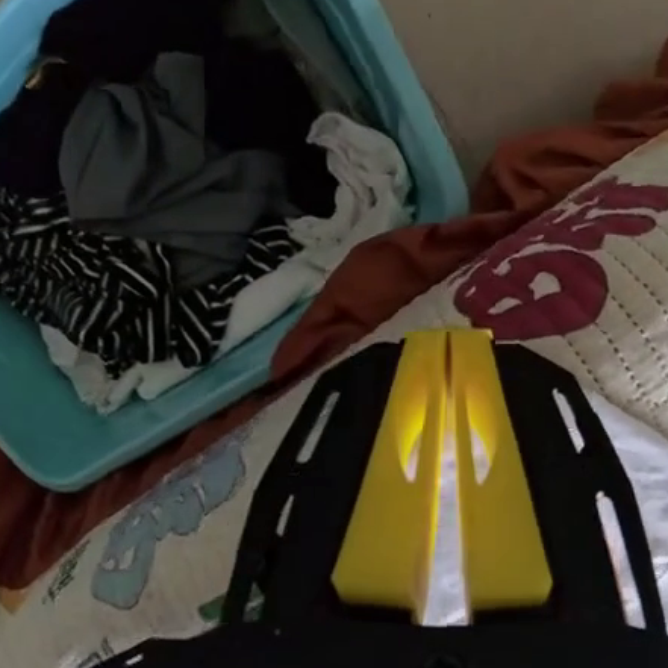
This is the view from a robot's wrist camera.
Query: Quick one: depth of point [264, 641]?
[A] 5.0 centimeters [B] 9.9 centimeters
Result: [A]
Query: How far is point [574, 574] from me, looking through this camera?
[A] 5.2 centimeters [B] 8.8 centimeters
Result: [A]
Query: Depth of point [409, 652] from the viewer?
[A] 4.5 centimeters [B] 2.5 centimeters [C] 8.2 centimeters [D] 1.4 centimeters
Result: [A]
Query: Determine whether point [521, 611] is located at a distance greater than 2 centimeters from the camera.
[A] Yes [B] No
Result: [A]
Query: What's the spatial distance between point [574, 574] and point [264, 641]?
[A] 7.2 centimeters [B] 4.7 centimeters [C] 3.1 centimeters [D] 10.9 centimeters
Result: [B]
